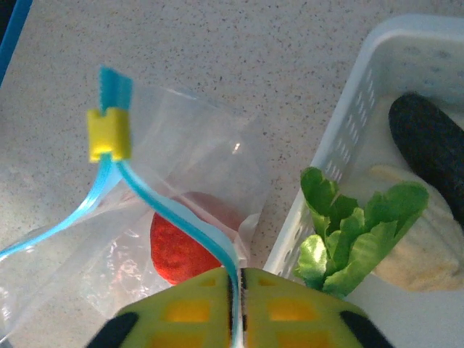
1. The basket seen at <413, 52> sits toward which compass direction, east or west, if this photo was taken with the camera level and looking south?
west
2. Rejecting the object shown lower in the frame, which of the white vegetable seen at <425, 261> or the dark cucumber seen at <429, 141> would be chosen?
the dark cucumber
